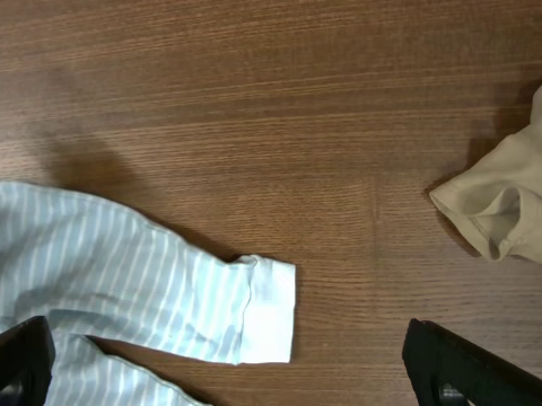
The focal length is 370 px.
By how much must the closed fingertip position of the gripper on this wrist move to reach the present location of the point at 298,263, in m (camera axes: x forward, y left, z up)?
(0.163, -0.028, -0.007)

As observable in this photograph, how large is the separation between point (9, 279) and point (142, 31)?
0.214 metres

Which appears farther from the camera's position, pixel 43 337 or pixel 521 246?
pixel 521 246

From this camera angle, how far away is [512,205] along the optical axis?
9.13 inches

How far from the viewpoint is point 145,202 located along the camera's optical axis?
26.0 centimetres

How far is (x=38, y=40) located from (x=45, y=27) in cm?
1.1

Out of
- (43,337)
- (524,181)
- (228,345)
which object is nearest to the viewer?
(43,337)

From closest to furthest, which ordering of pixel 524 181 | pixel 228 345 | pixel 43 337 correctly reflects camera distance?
pixel 43 337 < pixel 524 181 < pixel 228 345

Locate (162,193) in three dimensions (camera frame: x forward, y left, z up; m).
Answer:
(0.260, 0.079, 0.007)

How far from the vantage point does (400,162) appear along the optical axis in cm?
25.6

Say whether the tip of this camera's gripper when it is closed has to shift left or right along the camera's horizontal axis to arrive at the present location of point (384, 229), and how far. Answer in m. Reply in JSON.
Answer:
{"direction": "right", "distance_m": 0.085}

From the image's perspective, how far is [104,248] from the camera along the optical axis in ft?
0.853

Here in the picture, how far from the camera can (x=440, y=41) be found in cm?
25.7

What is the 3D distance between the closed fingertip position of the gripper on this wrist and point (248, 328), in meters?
0.166

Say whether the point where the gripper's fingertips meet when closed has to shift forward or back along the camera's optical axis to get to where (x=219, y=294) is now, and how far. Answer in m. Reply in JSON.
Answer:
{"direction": "forward", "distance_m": 0.160}

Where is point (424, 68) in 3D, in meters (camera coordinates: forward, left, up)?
(0.257, -0.103, 0.091)

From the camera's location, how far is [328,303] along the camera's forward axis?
256 mm

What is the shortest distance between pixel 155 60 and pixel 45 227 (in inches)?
5.90

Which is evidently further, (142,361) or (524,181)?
(142,361)

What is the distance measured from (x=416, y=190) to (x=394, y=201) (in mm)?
16

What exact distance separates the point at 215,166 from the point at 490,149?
0.185 meters

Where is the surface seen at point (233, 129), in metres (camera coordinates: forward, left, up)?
(0.259, 0.027, 0.053)

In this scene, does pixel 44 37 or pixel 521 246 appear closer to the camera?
pixel 521 246

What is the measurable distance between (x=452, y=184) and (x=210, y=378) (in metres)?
0.210

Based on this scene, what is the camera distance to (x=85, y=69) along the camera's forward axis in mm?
262

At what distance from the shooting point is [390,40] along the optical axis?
0.258 meters

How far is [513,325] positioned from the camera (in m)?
0.254
